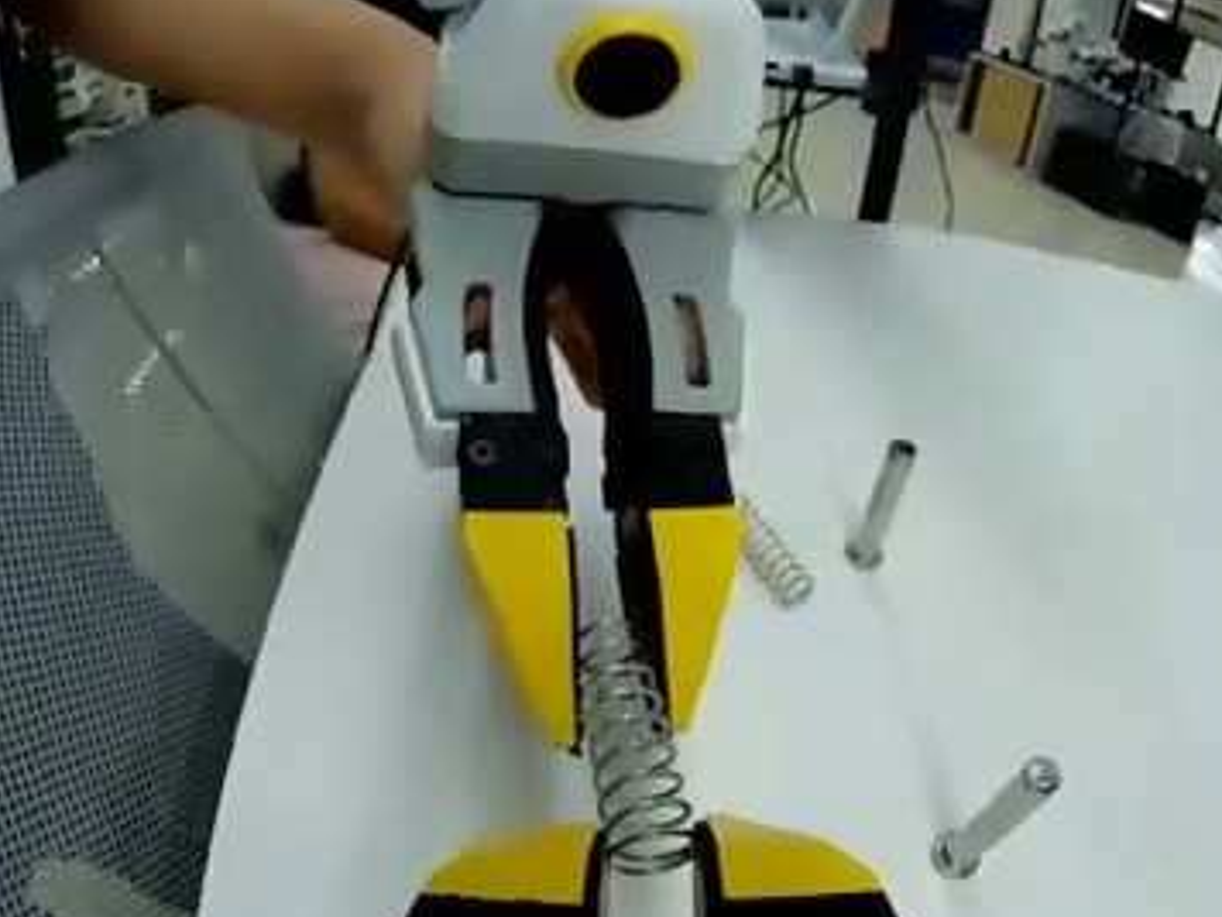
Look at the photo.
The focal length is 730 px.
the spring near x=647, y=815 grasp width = 1.6 cm.
